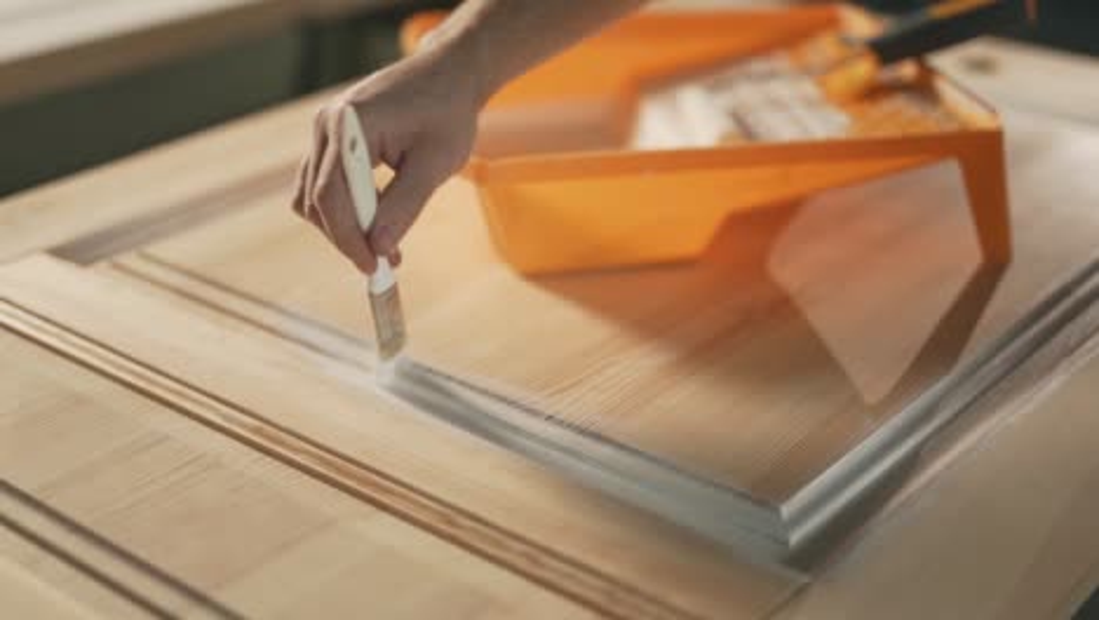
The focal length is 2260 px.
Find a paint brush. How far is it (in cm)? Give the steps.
Location: (365, 214)
Edges: (346, 106), (393, 358)
Apparent size = √((393 − 346)² + (358 − 106)²) = 256 px
Actual size ≈ 18.0 cm
Depth = focal length × actual size / apparent size = 2260 × 18.0 / 256 = 158.9 cm
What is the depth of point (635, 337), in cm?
167.7
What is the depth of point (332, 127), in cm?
155.2
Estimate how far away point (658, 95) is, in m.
2.06
